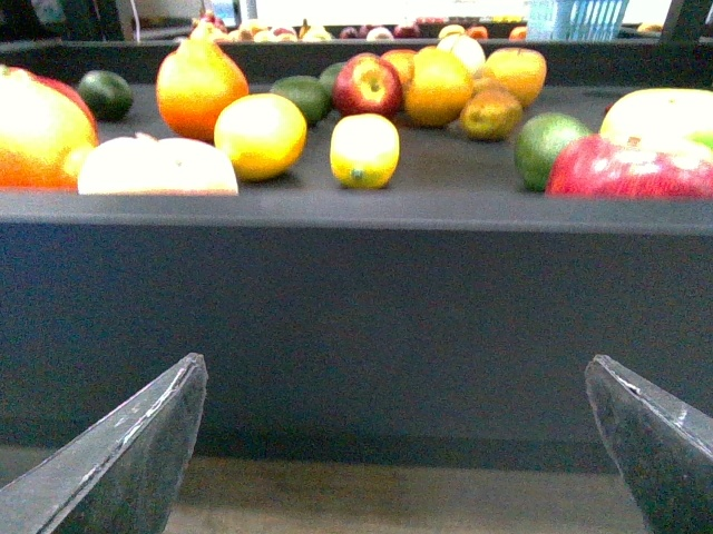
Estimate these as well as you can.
What's the camera depth reading for pixel (98, 490), in inches? Tell me briefly. -> 2.5 in or so.
Give me the range from the camera to the lemon located at (364, 150). I need it in inches. Tell me briefly. -> The lemon located at (364, 150) sits about 13.7 in away.
Give the depth of pixel (618, 187) relative to the camera. I need it in inches. Tell me briefly. -> 8.6 in, roughly.
Estimate depth: pixel (391, 144). I need it in inches. Tell me briefly. -> Approximately 14.3 in.
How much distance separates the camera from the rounder yellow fruit located at (259, 136), in inches? Tell me briefly. -> Roughly 14.1 in.
What distance separates pixel (490, 65) from the camera, in inches? Tell me briefly. -> Roughly 22.6 in.
